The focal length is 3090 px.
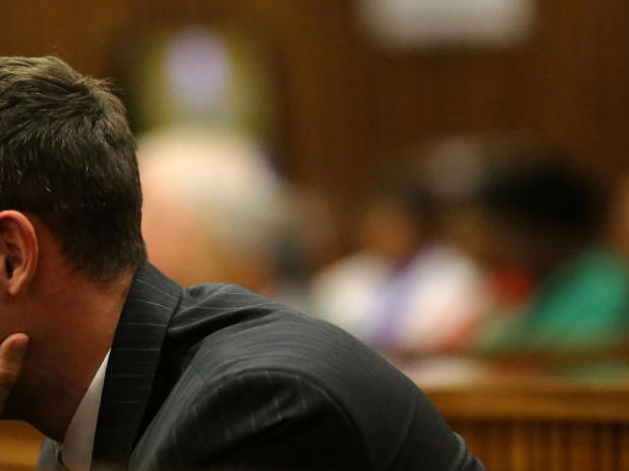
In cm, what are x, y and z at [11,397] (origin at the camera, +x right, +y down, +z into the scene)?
(-33, 18, 336)

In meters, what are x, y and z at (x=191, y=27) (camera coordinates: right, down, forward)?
(-0.57, -0.96, 14.28)

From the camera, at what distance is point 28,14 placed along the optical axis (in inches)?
542

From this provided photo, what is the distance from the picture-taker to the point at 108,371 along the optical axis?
3077mm

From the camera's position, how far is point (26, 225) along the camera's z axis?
320 cm

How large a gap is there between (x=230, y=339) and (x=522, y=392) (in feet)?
8.27

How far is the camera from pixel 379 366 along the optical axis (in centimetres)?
287

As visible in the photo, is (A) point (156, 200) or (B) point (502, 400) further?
(A) point (156, 200)

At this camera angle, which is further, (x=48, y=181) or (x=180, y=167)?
(x=180, y=167)

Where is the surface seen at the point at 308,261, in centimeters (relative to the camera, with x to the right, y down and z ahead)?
(-3, 12, 1442)

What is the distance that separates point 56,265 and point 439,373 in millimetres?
3326

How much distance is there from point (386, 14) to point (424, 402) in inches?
479

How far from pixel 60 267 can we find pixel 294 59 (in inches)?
457

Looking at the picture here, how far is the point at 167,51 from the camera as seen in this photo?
14136mm

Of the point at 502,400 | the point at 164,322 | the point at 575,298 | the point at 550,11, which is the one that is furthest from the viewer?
the point at 550,11

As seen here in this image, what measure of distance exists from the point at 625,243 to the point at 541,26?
7.42 feet

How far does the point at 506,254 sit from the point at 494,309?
0.38m

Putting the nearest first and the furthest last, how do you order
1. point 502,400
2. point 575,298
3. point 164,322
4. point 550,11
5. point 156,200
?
point 164,322 → point 502,400 → point 156,200 → point 575,298 → point 550,11

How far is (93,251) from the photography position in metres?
3.29

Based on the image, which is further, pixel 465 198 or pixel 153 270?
pixel 465 198

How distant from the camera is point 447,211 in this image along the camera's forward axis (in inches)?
515

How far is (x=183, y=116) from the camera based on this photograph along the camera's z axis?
1438 cm

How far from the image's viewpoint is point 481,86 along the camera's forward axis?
50.3ft
